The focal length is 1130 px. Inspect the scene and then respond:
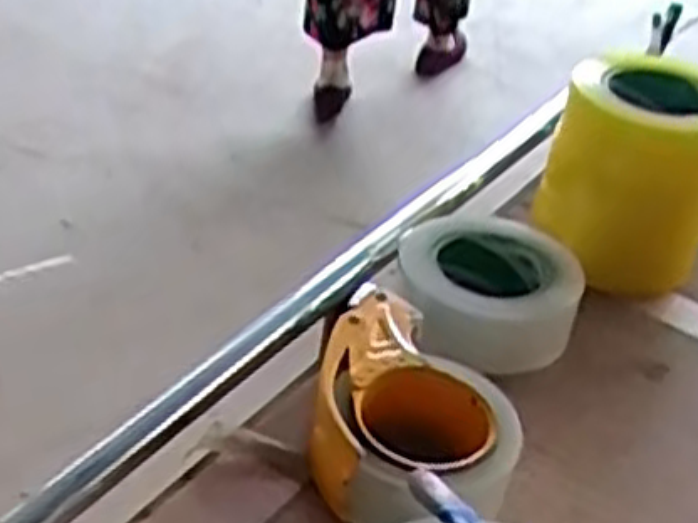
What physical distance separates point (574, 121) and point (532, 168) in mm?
147

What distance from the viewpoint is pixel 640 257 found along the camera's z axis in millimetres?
858

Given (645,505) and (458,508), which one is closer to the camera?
(458,508)

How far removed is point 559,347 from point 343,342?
0.586ft

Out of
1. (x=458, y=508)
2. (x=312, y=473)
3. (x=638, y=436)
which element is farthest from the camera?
(x=638, y=436)

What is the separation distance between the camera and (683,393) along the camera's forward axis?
2.482 feet

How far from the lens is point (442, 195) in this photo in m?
0.900

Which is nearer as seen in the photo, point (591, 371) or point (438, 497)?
point (438, 497)

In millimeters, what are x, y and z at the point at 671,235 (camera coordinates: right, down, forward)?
(238, -19, 854)

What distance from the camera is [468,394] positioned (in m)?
0.658

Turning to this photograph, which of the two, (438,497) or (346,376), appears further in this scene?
(346,376)

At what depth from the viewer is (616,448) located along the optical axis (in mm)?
697

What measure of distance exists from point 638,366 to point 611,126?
16.9cm

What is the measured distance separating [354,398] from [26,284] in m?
1.745

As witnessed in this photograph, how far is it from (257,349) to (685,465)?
27.0cm

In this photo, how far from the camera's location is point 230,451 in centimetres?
66.9

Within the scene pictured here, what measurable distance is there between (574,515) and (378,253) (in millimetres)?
247

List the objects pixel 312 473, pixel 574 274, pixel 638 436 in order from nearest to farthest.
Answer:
pixel 312 473 < pixel 638 436 < pixel 574 274

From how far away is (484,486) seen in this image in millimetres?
618

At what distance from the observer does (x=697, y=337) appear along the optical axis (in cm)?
81.5

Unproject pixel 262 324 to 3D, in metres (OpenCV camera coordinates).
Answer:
(-0.054, 0.040, 0.709)

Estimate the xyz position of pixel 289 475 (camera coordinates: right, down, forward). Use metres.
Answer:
(-0.035, 0.125, 0.655)

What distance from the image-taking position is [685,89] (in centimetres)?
88.1
